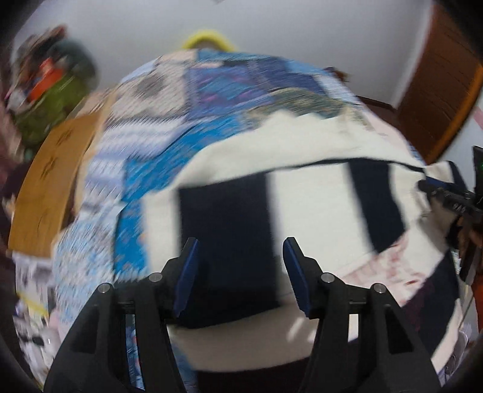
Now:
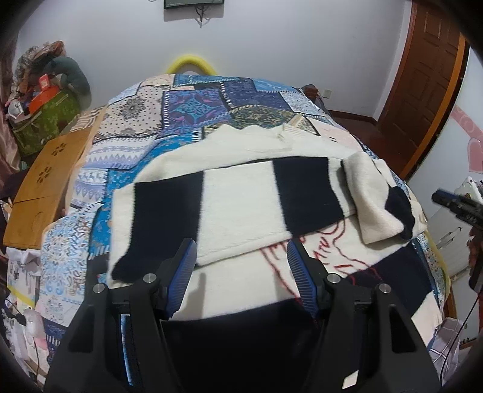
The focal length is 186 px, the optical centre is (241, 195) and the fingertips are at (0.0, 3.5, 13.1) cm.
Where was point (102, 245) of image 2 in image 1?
[135, 267]
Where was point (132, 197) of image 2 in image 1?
[175, 207]
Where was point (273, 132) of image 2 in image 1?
[333, 126]
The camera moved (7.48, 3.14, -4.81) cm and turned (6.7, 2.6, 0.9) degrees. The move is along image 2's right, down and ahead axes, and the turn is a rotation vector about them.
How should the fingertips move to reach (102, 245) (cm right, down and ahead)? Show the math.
In image 1: (135, 267)
Lens distortion: large, but it has little effect on this depth
Without the rotation = (135, 267) rotated by (-6.7, -2.6, -0.9) degrees = (118, 298)
Disparity in y = 298 − 245 = 53 px
Pixels from centre = 298 − 195 = 103 px
Depth = (focal length × move down − pixels from centre × move ahead) / disparity = (186 × 3.14 − 103 × (-4.81)) / 53 = (584.04 − (-495.43)) / 53 = 1079.47 / 53 = 20.4 cm
Right of the camera ≈ -19.9 cm
Down from the camera ≈ 7.1 cm
Offset = (right, down, depth) − fingertips = (-19.9, 7.1, 20.4) − (0.0, 3.5, 13.1) = (-19.9, 3.6, 7.3) cm
Would closing now pinch that exact spot? no
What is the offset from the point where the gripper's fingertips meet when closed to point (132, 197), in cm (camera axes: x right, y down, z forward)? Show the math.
In image 1: (175, 207)
Lens distortion: large, but it has little effect on this depth
Without the rotation = (175, 207) rotated by (-6.7, -2.6, -0.9) degrees = (165, 231)
Disparity in y = 231 − 197 = 34 px
Pixels from centre = 231 − 195 = 36 px
Depth = (focal length × move down − pixels from centre × move ahead) / disparity = (186 × 3.14 − 36 × (-4.81)) / 34 = (584.04 − (-173.16)) / 34 = 757.2 / 34 = 22.3 cm
Right of the camera ≈ -15.0 cm
Down from the camera ≈ 0.2 cm
Offset = (right, down, depth) − fingertips = (-15.0, 0.2, 22.3) − (0.0, 3.5, 13.1) = (-15.0, -3.3, 9.2) cm
Would closing now pinch that exact spot? no
